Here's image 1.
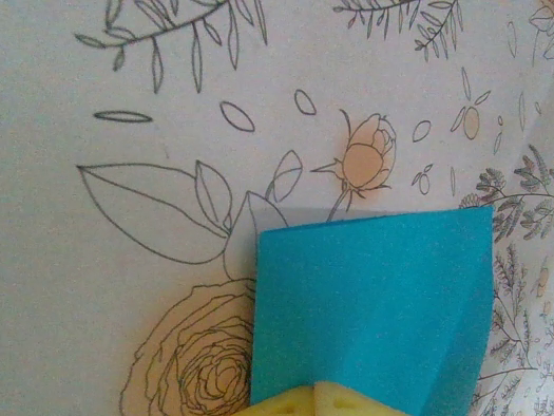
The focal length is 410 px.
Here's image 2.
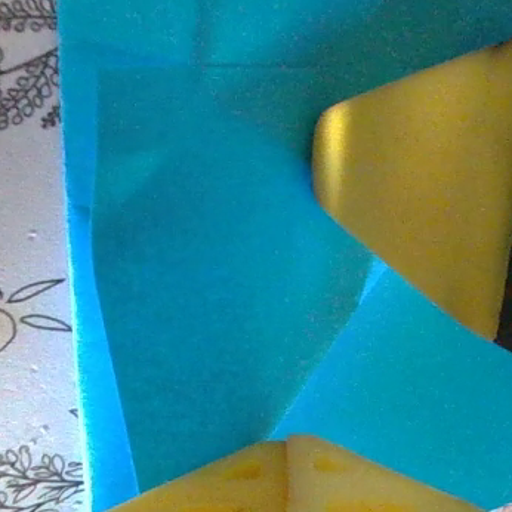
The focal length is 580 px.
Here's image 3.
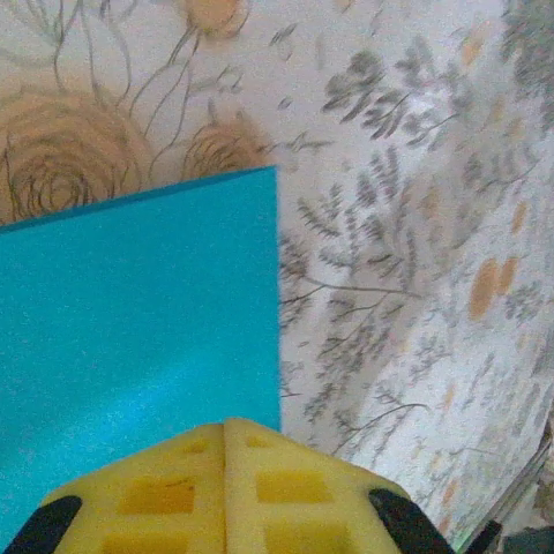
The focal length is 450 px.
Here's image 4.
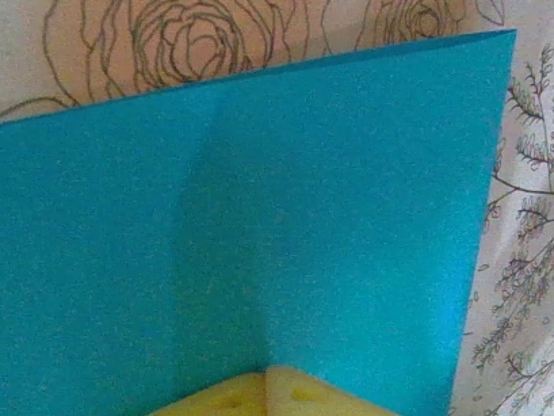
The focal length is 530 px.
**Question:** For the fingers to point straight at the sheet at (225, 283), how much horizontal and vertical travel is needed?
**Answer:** Move the gripper 6 millimeters to the left and 27 millimeters up.

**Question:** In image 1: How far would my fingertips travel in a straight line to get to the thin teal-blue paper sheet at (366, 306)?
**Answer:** The gap is 26 millimeters.

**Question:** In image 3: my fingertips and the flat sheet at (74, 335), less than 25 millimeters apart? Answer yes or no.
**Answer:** no

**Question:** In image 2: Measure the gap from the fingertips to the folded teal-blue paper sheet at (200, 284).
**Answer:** Distance is 33 millimeters.

